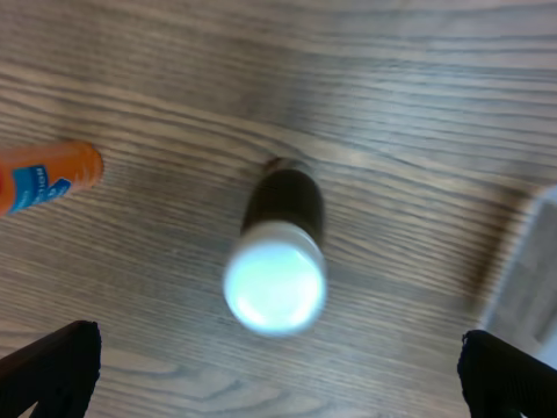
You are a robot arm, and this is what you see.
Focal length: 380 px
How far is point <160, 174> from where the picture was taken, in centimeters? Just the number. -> 21.3
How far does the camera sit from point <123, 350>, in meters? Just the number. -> 0.241
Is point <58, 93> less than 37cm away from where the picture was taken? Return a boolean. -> True
